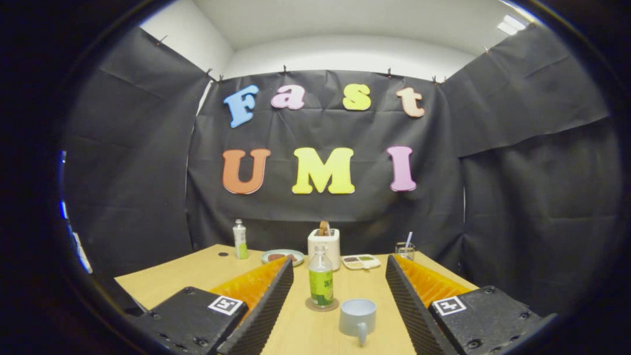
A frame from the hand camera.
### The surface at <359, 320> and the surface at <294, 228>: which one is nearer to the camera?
surface at <359, 320>

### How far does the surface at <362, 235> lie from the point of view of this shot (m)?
0.96

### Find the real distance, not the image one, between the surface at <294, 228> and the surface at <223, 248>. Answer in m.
0.45

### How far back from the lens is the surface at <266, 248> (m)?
0.98

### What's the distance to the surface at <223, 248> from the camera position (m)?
0.92

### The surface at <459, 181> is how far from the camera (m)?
0.94

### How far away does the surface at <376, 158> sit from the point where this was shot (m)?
1.05

